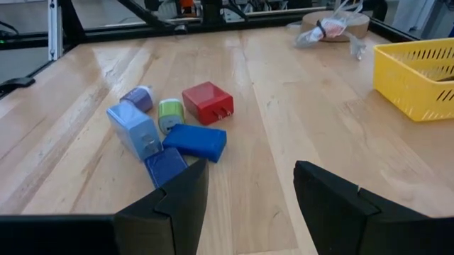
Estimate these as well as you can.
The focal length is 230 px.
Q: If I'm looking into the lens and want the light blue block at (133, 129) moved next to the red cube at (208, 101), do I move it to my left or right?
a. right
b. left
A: b. left
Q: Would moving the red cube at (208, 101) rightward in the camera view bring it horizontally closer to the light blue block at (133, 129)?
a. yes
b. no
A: b. no
